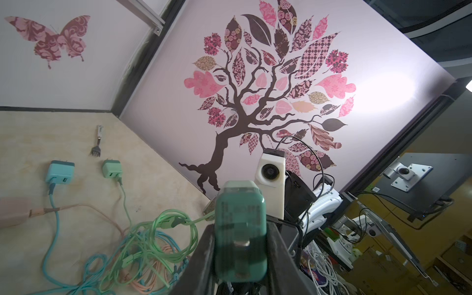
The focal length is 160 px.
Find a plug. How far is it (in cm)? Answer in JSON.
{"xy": [112, 170], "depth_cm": 46.9}
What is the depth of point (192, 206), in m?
0.613
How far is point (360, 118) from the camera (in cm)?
65.8
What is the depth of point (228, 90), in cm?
71.9
